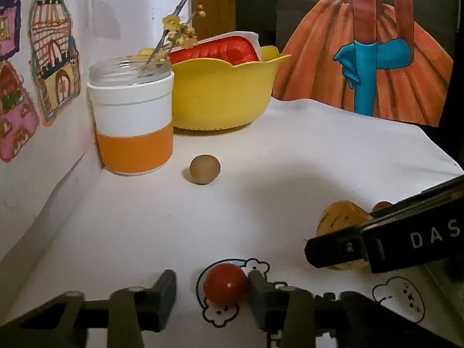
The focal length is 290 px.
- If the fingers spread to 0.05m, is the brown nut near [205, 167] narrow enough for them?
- Yes
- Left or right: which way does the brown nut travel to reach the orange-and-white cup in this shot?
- Left
